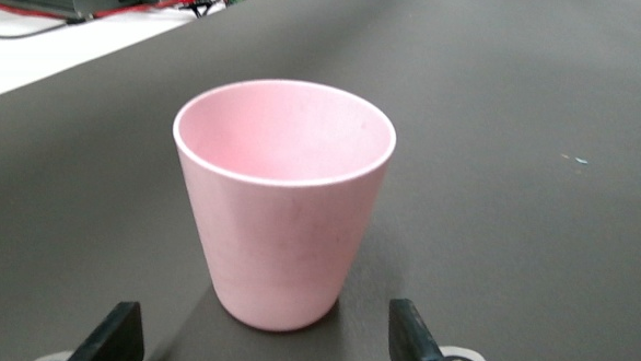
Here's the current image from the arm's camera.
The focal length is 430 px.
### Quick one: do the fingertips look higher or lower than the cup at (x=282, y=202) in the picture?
lower

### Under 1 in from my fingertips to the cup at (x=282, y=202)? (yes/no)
no

